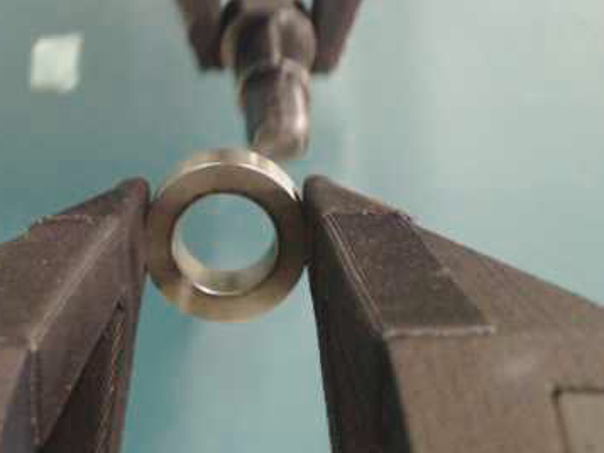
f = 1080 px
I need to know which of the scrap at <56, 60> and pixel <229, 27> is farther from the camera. the scrap at <56, 60>
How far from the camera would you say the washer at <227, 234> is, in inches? around 10.8 inches
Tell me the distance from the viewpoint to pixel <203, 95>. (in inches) around 11.5 inches
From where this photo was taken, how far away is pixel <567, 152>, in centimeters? around 30.7 centimeters
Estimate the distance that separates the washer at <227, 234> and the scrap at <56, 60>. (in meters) around 0.068 meters
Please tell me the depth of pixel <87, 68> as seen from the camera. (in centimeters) around 28.8 centimeters
